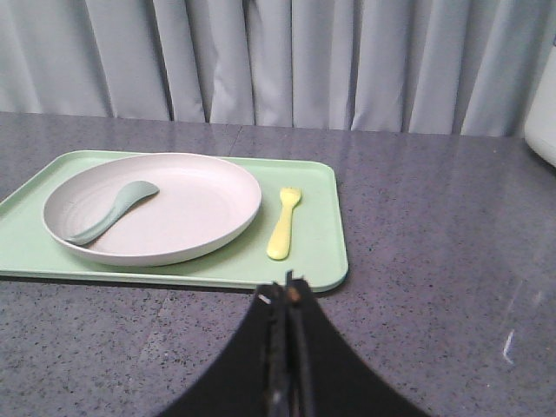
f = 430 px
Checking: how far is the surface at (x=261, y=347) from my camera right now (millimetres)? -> About 81 mm.
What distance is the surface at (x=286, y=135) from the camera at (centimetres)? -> About 73.2 cm.
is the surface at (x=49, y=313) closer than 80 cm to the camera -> Yes.
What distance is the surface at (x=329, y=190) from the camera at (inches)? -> About 21.4 in.
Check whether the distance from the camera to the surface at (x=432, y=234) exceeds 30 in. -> No.
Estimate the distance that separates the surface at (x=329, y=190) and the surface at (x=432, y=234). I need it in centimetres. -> About 13.5 cm.
